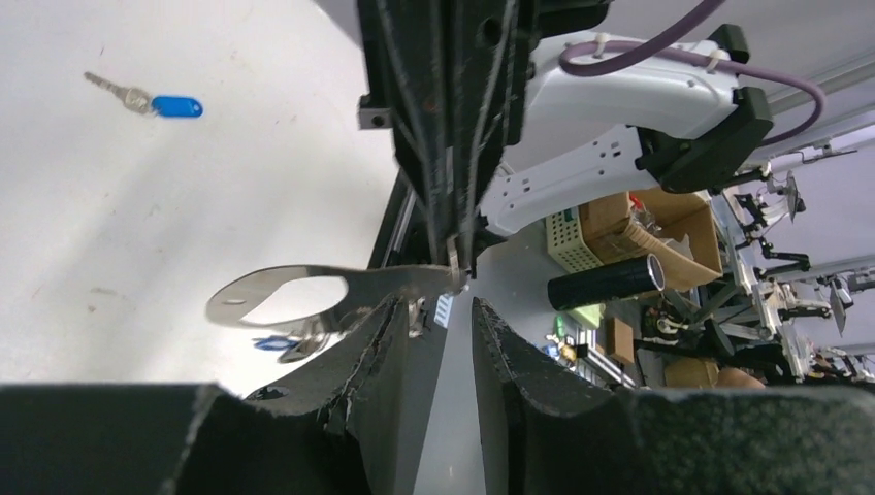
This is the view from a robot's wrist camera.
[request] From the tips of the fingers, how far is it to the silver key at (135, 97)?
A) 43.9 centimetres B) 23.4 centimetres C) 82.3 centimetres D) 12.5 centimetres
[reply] A
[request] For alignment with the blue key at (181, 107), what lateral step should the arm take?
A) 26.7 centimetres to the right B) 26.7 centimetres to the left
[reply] B
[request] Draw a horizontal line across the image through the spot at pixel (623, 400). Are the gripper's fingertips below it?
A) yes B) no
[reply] B
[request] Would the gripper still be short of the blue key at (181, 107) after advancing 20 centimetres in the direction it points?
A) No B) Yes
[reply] B
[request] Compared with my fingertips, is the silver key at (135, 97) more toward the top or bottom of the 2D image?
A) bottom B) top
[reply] B
